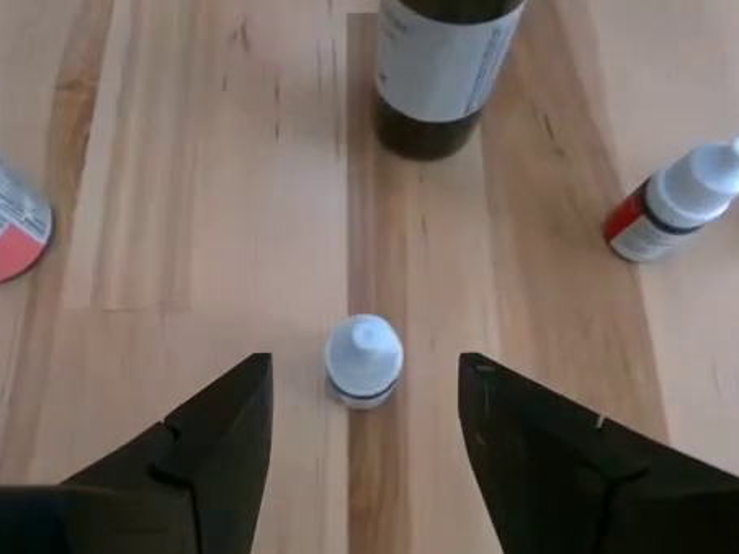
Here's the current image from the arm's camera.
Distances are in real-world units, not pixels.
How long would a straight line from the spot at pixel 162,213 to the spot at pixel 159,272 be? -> roughly 0.020 m
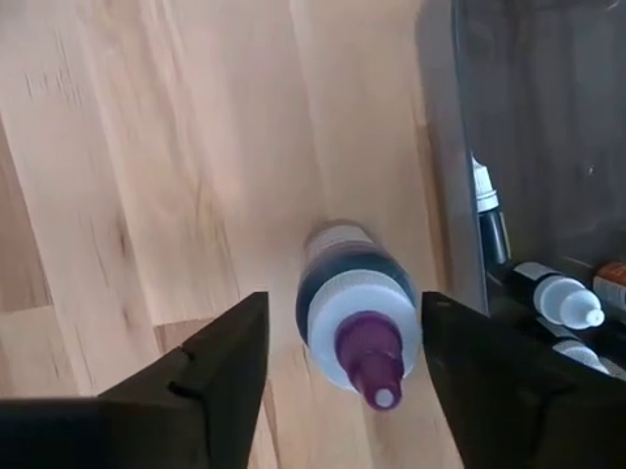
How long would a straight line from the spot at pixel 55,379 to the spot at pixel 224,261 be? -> roughly 0.102 m
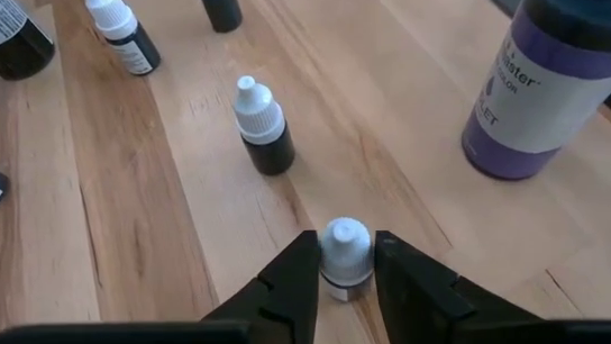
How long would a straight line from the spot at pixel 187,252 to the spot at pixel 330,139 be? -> roughly 0.077 m
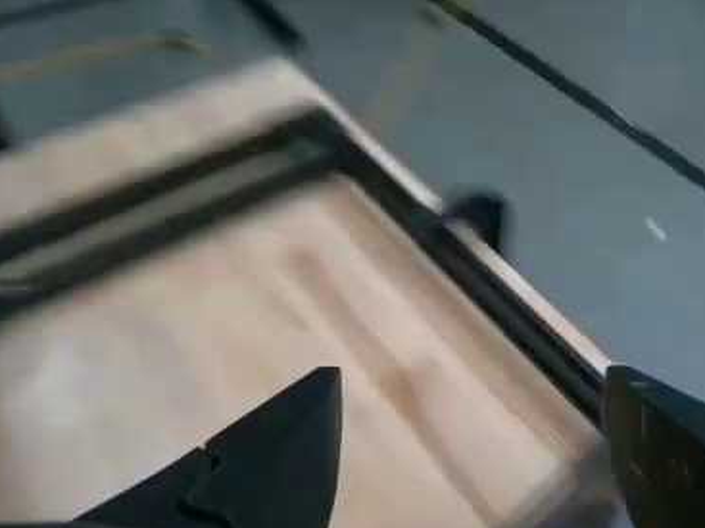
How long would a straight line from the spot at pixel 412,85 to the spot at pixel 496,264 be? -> roughly 1.702 m
